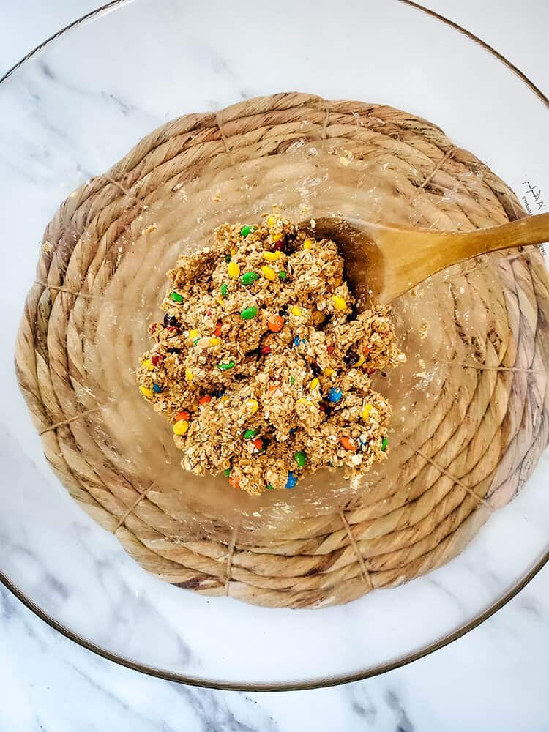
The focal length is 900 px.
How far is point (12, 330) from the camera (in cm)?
55.7
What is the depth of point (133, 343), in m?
0.570
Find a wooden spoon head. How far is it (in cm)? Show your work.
Position in the image: (355, 258)
Opposite edges: (327, 218), (384, 301)
Span in pixels = √((384 − 327)² + (301 − 218)²) = 101 px
True span ≈ 6.0 cm
Distance from the camera = focal length × true span ÷ span in pixels = 900 × 6.0 ÷ 101 = 53.5 cm
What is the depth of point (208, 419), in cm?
49.7
